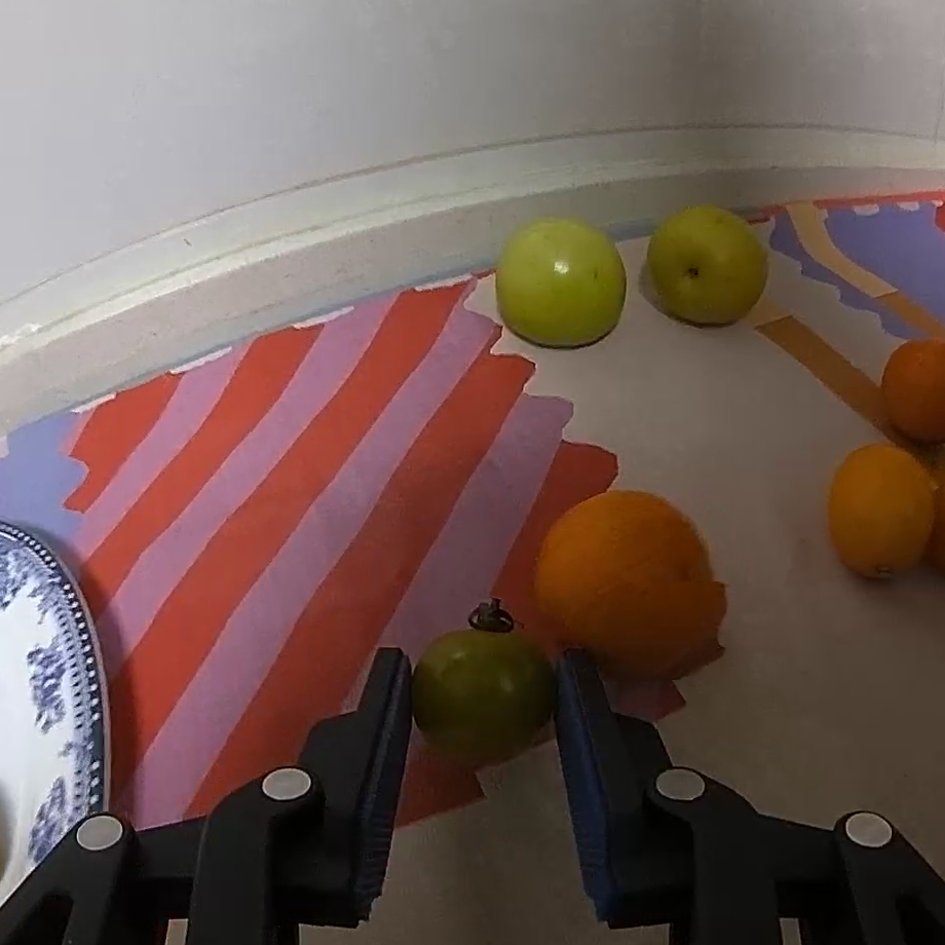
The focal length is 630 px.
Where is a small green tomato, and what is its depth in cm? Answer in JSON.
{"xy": [483, 694], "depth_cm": 10.9}
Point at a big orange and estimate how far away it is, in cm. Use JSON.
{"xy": [624, 586], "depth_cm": 12.0}
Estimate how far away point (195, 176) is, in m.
0.197
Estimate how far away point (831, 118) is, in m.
0.277
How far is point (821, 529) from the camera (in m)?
0.167
